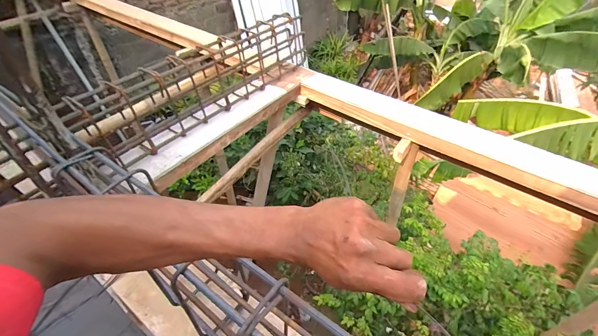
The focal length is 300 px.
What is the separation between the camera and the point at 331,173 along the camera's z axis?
266.1 cm

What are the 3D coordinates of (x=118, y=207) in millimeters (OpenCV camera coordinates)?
(-161, 35, 272)

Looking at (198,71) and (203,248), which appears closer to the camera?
(203,248)

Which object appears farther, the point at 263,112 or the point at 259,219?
the point at 263,112

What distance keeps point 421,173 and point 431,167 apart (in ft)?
0.254

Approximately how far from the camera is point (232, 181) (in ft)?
4.107

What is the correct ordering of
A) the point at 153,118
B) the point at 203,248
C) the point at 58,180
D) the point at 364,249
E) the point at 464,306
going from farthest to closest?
the point at 464,306
the point at 153,118
the point at 58,180
the point at 203,248
the point at 364,249

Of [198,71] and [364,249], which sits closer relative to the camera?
[364,249]

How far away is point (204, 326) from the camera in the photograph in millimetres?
566

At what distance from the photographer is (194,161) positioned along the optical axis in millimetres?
1052

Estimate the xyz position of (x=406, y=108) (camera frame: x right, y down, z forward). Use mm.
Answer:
(599, -330, 1657)

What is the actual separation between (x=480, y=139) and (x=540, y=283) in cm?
81.4

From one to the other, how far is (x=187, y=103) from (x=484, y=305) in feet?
5.969

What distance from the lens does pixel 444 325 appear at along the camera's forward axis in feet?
5.306

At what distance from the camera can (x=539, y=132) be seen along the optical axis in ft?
7.093

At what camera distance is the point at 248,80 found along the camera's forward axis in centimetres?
128.3

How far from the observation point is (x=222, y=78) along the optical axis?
3.741 feet

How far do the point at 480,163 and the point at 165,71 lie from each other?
1164mm

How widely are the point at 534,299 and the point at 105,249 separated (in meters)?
1.973

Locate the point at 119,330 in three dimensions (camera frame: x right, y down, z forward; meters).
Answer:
(-0.709, 0.643, 1.200)

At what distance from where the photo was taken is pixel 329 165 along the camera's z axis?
2713mm

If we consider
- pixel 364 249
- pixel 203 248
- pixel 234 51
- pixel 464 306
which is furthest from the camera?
pixel 464 306

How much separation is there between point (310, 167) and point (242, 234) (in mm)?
2555
